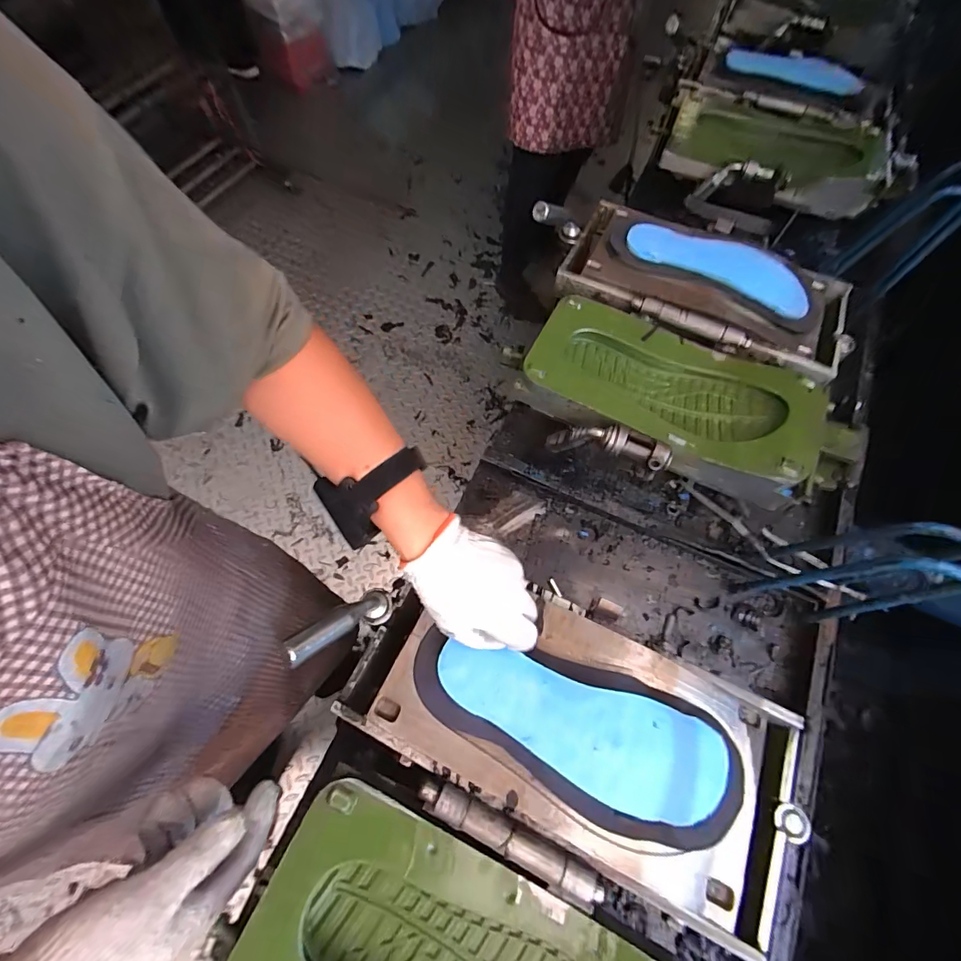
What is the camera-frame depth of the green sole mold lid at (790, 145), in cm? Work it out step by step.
Edge pixels: (672, 125), (884, 177)
Actual size across the line of sight ≈ 37.3 cm
Size in pixels = √((884 - 672)² + (177 - 125)²) = 218 px
Focal length ≈ 440 px
Distance = focal length × actual size / size in pixels = 440 × 37.3 / 218 = 75.3 cm
